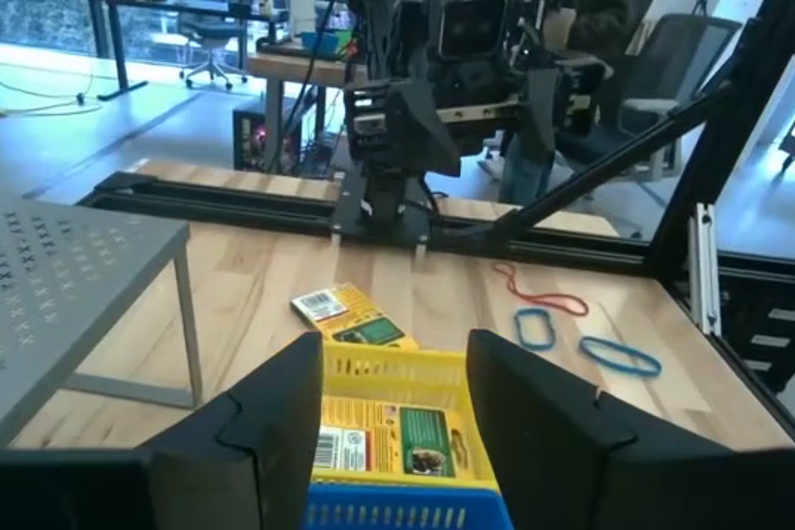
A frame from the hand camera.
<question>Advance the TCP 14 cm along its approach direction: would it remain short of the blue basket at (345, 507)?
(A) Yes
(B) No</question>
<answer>(B) No</answer>
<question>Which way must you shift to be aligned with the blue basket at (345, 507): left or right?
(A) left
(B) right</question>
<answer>(A) left</answer>
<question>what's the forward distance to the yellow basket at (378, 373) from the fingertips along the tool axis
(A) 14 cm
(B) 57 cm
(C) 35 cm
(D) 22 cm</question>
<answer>(D) 22 cm</answer>
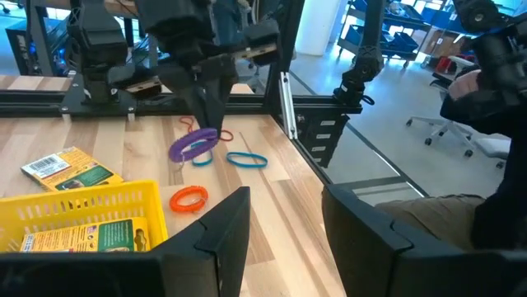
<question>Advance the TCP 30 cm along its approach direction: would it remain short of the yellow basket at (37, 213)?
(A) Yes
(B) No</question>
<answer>(B) No</answer>
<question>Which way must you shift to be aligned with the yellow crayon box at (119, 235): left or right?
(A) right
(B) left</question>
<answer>(B) left</answer>
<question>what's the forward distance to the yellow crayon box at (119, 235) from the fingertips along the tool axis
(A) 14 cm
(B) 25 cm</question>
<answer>(A) 14 cm</answer>
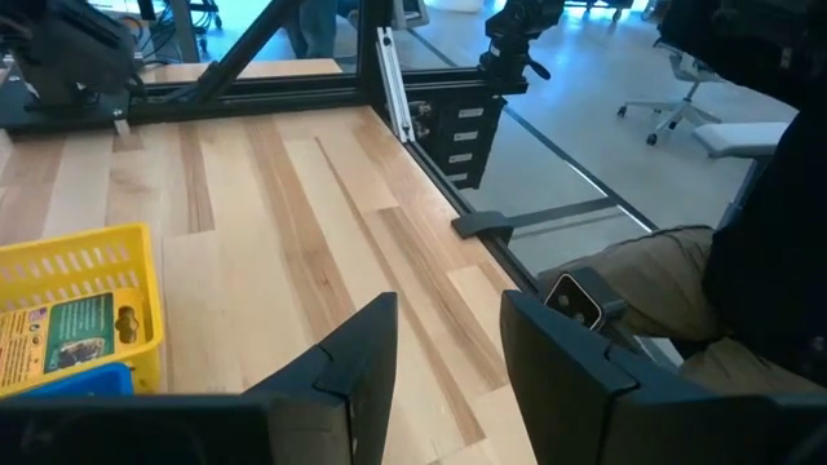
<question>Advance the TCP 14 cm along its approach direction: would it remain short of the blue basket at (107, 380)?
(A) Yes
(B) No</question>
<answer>(B) No</answer>
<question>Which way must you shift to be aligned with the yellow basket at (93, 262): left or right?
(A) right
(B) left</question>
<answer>(B) left</answer>
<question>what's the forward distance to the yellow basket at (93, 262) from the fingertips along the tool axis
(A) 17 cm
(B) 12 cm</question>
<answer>(A) 17 cm</answer>
